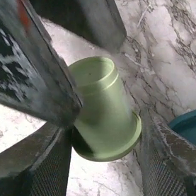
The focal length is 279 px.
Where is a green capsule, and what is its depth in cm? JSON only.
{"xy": [102, 106], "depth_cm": 11.5}
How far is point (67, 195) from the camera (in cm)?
29.3
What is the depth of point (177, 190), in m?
0.063
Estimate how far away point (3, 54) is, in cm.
7.6
